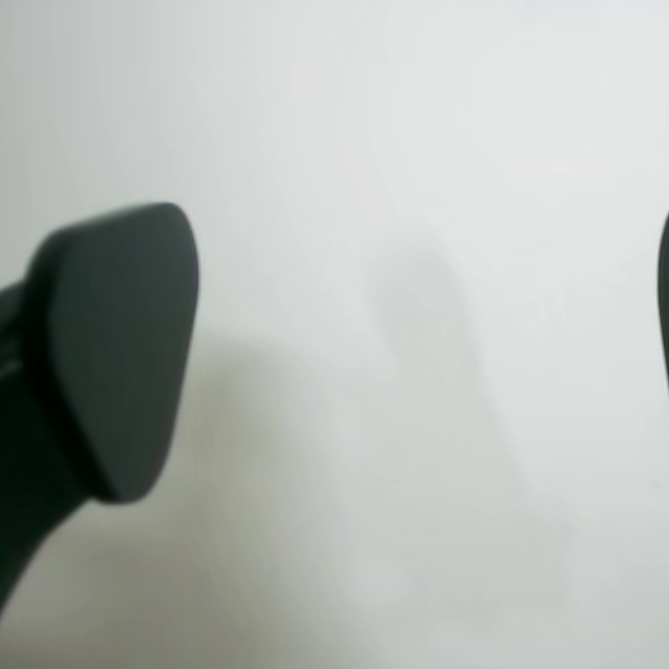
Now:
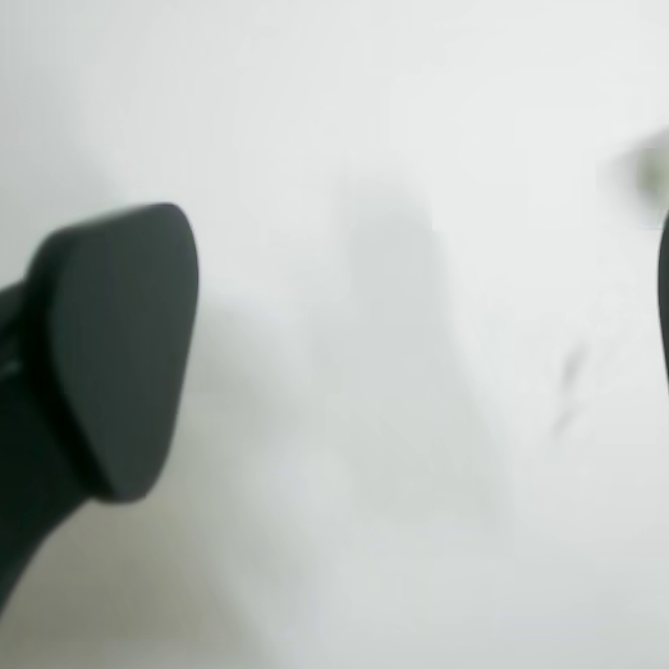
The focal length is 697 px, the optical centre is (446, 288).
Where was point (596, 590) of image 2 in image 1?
out of view
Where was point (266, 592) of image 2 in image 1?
[440, 403]
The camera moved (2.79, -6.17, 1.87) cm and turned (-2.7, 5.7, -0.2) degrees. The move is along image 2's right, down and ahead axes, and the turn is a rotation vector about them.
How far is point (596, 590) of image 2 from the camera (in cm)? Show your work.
Match in image 1: out of view, so can't triangulate
Depth by eye ≈ 19.1 cm
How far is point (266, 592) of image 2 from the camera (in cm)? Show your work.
Match in image 1: (440, 403)
Lens distortion: small
With the camera's turn undone = (440, 403) rotated by (2.7, -5.7, 0.2) degrees = (370, 370)
Shift in y = 370 − 592 = -222 px
Pixels from centre = 370 − 288 = 82 px
Depth = (focal length × move down − pixels from centre × move ahead) / shift = (697 × (-6.17) − 82 × 1.87) / (-222) = (-4300.49 − 153.34) / (-222) = -4453.83 / (-222) = 20.1 cm
